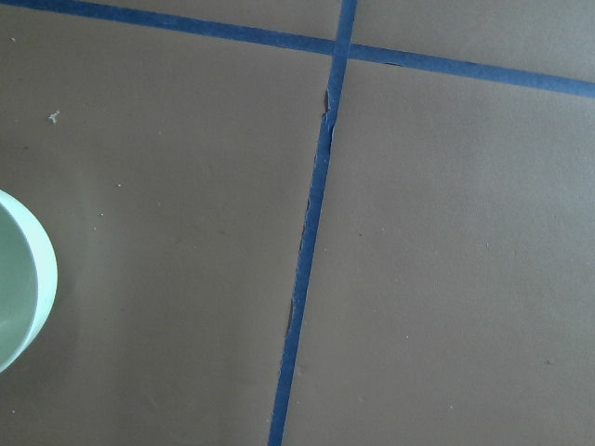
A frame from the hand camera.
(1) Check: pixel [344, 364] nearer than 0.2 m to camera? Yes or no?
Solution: no
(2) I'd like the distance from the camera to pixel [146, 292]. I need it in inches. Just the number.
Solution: 12.2
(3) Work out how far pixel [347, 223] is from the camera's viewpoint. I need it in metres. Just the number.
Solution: 0.304
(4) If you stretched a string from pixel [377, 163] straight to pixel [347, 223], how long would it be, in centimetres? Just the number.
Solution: 4.7
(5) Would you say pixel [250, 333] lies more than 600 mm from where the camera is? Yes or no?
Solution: no
